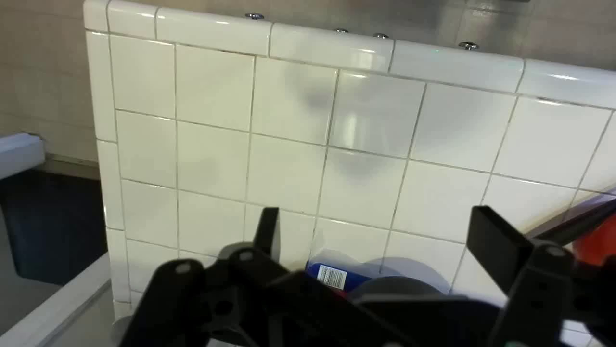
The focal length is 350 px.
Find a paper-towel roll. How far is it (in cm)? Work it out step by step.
Pixel: (22, 148)
Opposite edges: (15, 134), (24, 170)
Apparent size = √((24 − 15)² + (170 − 134)²) = 37 px
Real size ≈ 17.5 cm
Distance from the camera = focal length × real size ÷ apparent size = 350 × 17.5 ÷ 37 = 165.5 cm
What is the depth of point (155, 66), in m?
0.495
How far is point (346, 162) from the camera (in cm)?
50.1
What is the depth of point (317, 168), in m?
0.510
